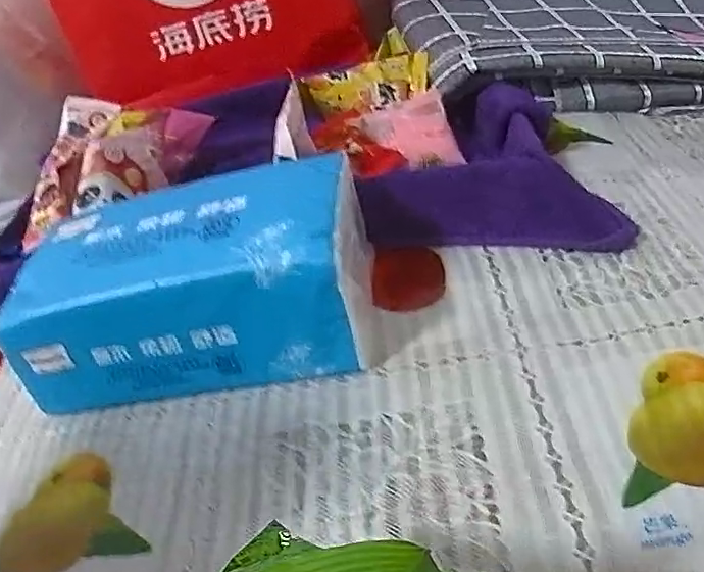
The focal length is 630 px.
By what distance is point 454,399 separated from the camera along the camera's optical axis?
8.84 inches

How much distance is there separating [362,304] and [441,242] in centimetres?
6.9

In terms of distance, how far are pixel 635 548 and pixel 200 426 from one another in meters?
0.17

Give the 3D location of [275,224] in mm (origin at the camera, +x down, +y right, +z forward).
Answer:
(-23, -28, 234)

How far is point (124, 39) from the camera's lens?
45.7 centimetres

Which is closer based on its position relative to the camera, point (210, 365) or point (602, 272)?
point (210, 365)

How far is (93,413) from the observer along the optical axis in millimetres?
262

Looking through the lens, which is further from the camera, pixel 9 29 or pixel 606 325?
pixel 9 29

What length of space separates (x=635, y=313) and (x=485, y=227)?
0.274 ft

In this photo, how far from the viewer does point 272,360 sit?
0.798ft

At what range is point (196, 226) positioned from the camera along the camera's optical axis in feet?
0.81

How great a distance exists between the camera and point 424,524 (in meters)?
0.18

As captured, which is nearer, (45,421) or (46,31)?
(45,421)

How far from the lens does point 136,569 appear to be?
0.625ft

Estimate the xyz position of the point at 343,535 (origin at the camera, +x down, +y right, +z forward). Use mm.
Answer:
(77, -3, 185)

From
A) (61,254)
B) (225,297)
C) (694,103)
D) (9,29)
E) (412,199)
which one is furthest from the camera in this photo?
(9,29)

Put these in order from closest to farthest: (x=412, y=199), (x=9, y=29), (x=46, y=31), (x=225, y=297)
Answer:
(x=225, y=297) < (x=412, y=199) < (x=9, y=29) < (x=46, y=31)

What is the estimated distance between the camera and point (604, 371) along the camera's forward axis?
0.724 feet

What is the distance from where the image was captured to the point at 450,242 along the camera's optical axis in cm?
30.3

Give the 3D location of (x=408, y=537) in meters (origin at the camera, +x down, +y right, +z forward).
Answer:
(0.076, 0.018, 0.179)

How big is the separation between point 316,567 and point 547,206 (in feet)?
0.74

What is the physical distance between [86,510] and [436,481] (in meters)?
0.14

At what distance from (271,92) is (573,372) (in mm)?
340
